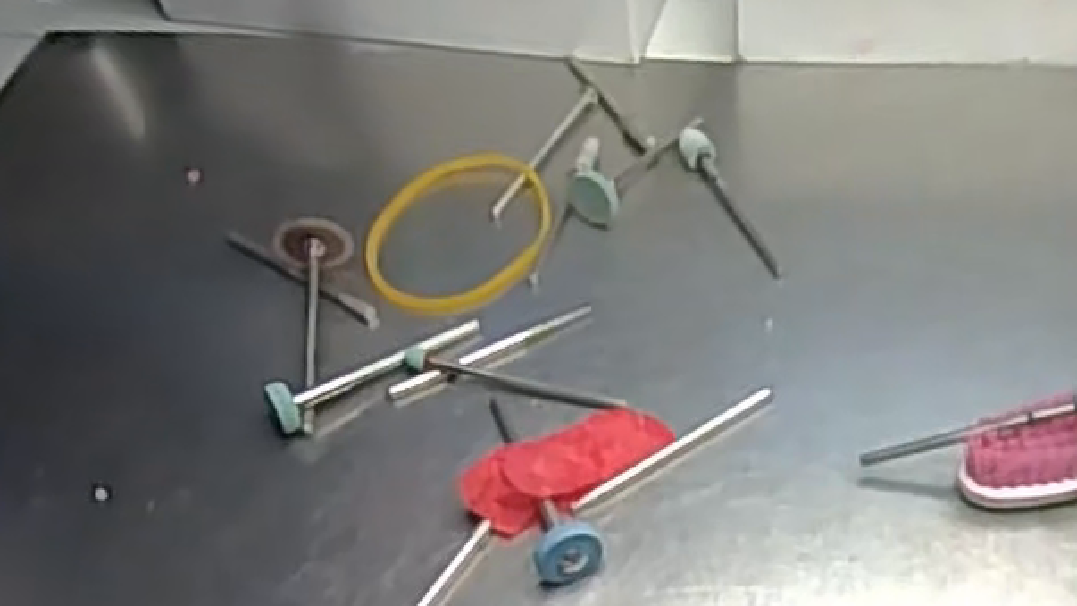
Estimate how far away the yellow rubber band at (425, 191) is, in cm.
27.9
